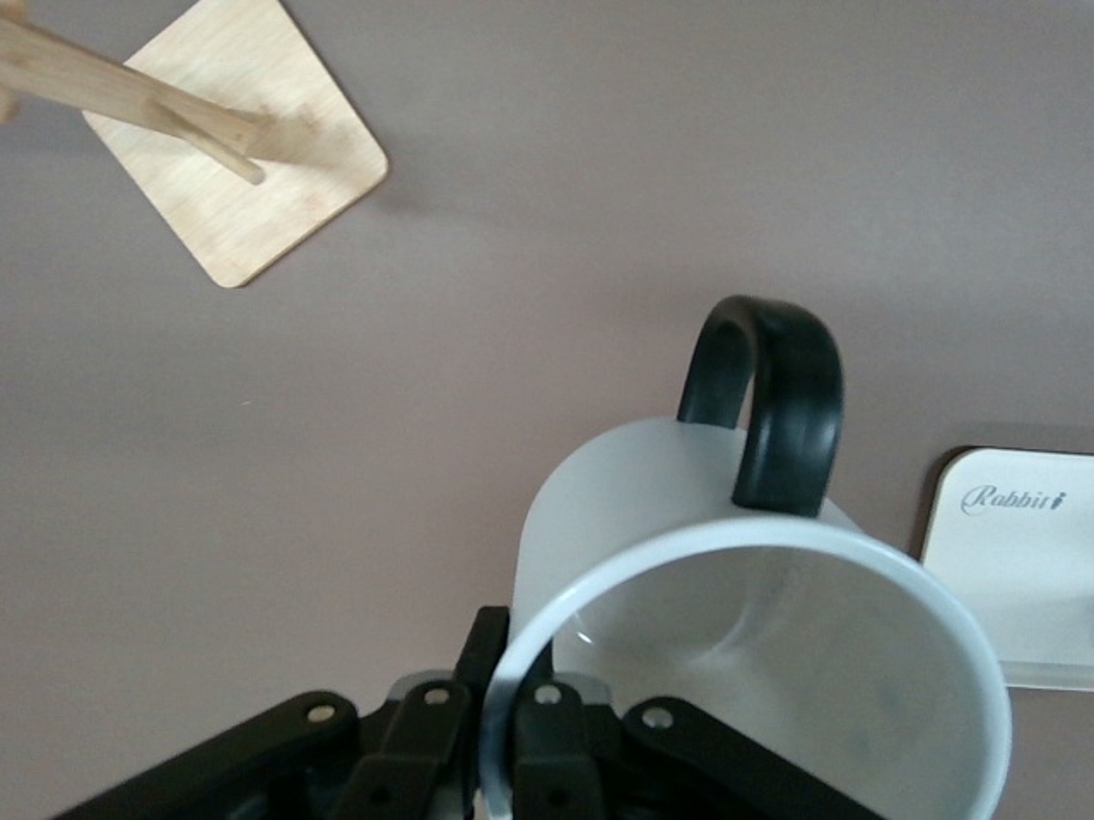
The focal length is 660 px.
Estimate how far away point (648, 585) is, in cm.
19.8
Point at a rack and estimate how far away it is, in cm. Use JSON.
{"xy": [223, 146], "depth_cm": 33.4}
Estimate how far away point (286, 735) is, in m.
0.10
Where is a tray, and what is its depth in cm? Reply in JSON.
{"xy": [1017, 556], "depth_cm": 56.9}
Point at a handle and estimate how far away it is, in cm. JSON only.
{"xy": [770, 402], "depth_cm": 11.2}
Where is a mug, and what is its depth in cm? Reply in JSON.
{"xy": [752, 650], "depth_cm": 19.5}
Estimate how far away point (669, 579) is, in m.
0.20
